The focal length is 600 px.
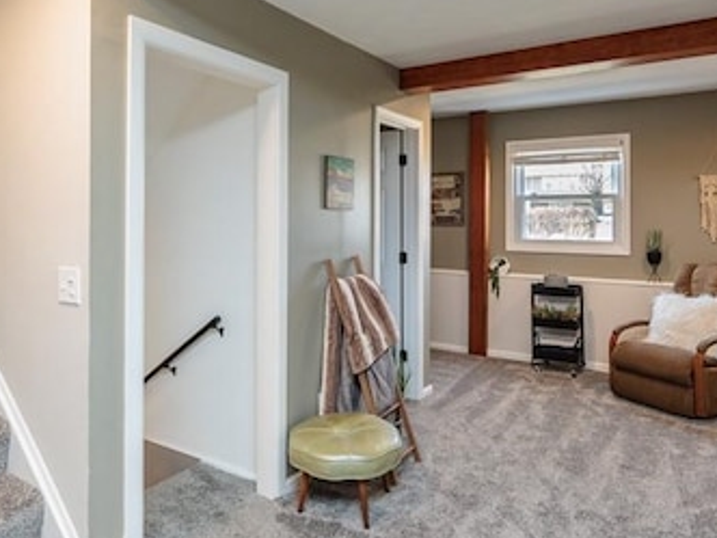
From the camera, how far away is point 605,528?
9.30ft

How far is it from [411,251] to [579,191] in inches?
81.0

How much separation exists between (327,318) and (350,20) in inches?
63.5

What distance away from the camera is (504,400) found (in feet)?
15.3

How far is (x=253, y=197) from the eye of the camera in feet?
10.1

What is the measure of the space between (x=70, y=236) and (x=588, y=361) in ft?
16.0

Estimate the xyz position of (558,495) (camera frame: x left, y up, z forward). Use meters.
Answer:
(-0.97, -1.10, 3.13)

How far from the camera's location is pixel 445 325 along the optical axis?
6.28 m

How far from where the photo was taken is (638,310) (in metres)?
5.46

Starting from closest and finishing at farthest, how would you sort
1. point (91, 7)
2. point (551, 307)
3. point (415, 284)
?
point (91, 7), point (415, 284), point (551, 307)

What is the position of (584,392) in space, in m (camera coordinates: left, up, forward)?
(-1.75, -0.94, 4.94)

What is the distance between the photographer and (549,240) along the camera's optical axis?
585 cm

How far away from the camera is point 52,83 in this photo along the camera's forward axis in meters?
2.08

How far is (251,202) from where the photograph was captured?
3.10 meters

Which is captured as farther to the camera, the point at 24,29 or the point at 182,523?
the point at 182,523

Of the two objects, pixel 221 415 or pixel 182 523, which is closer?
pixel 182 523

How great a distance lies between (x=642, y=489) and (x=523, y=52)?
8.30 feet

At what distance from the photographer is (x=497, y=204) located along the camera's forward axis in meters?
6.01

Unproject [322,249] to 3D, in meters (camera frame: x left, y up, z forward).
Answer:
(0.21, 0.12, 3.34)

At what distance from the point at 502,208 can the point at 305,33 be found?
3.41m

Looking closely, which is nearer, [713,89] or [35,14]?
[35,14]

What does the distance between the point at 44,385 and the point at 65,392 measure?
0.14m

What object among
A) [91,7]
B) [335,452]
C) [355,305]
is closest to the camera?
[91,7]
